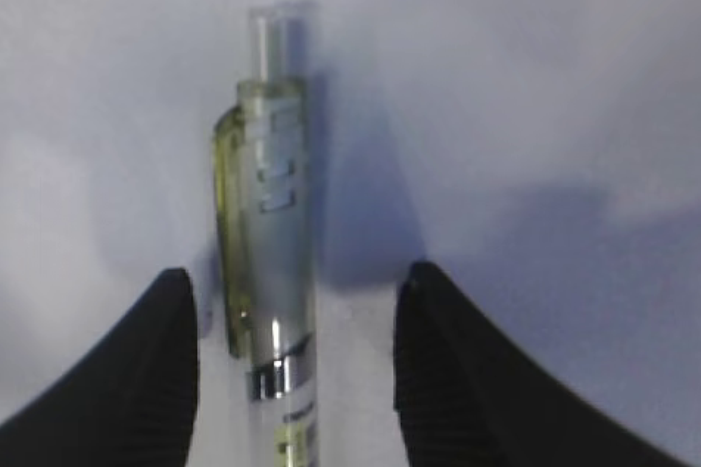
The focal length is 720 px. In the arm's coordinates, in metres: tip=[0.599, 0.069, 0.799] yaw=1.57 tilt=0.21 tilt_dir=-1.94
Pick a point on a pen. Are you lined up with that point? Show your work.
Pen: at (259, 140)
Spot straight below the gripper: (293, 286)
Error right in the image: about -0.005 m
Error up in the image: about 0.027 m
Image right, in the arm's axes = (cos(yaw), sin(yaw)) = (cos(1.57), sin(1.57)) = (0.001, 1.000)
Image up, in the arm's axes = (-sin(yaw), cos(yaw)) = (-1.000, 0.001)
Move = error right * image right + error up * image up = -0.005 * (0.001, 1.000) + 0.027 * (-1.000, 0.001) = (-0.027, -0.005) m
Goal = tip + move = (0.599, 0.069) + (-0.027, -0.005) = (0.572, 0.064) m
Distance to move = sqrt((-0.027)^2 + (-0.005)^2) = 0.027 m
Lined up (within 0.02 m)? 0.027 >= 0.02, so no
